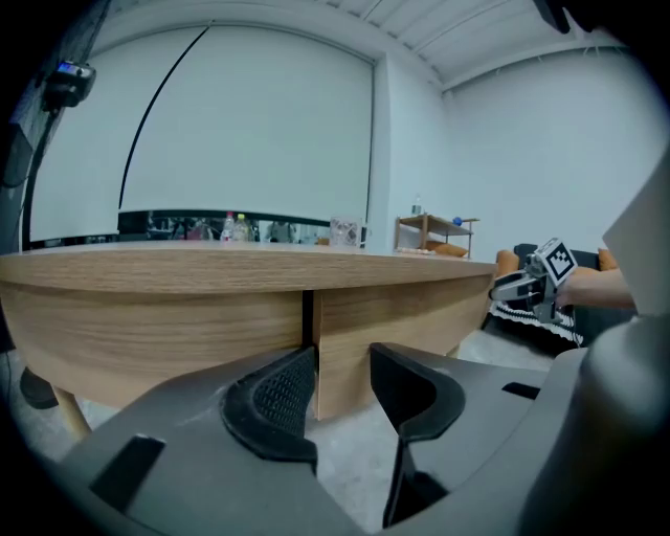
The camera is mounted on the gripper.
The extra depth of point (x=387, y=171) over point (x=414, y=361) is 94.3 cm.
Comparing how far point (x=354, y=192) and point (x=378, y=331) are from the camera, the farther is point (x=354, y=192).
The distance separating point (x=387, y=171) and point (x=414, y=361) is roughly 124.1 cm.
